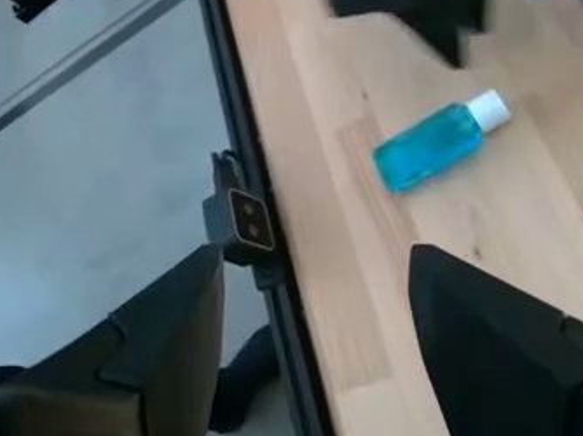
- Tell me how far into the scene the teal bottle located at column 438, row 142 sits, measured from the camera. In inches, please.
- The depth of the teal bottle located at column 438, row 142 is 14.6 inches.
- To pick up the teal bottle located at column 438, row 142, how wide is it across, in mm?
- The teal bottle located at column 438, row 142 is approximately 39 millimeters in width.
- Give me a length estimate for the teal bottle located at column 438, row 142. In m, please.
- At full length, the teal bottle located at column 438, row 142 measures close to 0.092 meters.
